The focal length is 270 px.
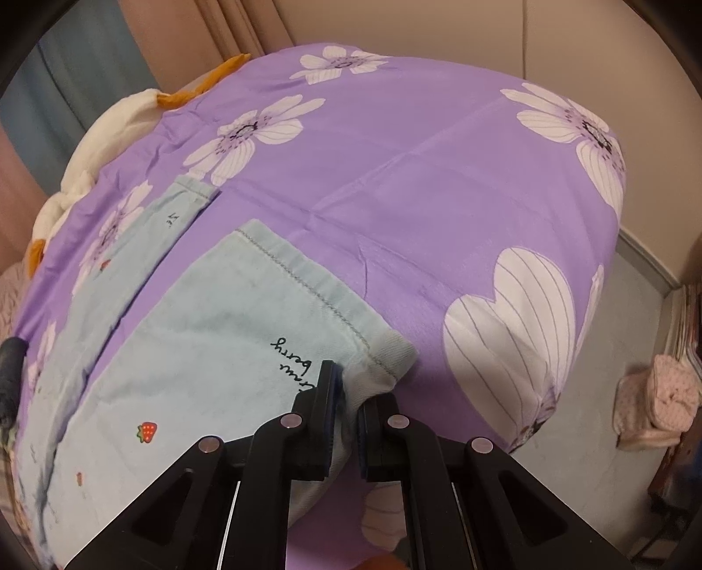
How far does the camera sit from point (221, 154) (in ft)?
0.93

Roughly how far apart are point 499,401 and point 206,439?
0.11m

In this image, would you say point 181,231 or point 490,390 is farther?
point 181,231

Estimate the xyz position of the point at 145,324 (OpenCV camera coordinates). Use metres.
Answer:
(-0.147, 0.017, 0.153)

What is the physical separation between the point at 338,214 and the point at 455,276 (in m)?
0.08

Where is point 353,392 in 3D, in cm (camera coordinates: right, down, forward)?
(0.1, 3.5, 10.0)

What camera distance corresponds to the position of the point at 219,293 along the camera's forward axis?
14.4cm

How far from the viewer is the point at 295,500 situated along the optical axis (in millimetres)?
86

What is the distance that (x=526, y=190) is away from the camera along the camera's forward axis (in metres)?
0.13

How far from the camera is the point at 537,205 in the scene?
12.8 cm

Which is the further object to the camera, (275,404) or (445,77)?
(445,77)

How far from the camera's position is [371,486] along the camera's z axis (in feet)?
0.30

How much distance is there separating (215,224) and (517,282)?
214mm

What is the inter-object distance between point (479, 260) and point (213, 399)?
14.9cm

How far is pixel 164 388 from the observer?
12.6 centimetres

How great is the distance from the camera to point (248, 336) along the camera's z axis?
129mm

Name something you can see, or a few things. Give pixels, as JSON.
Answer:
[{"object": "floor", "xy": [614, 460]}]

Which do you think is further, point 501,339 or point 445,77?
point 445,77
